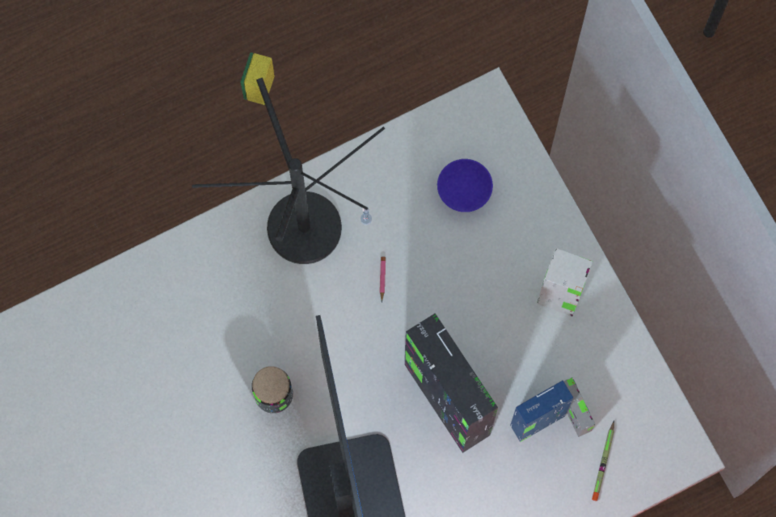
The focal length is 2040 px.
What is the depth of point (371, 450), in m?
3.660
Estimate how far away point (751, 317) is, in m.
3.770
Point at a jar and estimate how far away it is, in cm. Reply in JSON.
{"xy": [272, 389], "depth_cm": 359.6}
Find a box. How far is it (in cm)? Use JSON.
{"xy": [579, 410], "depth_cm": 361.6}
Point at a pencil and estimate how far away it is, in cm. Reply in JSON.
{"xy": [382, 277], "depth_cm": 374.2}
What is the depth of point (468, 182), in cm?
379.4
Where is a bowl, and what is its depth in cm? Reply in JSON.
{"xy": [465, 185], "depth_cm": 379.2}
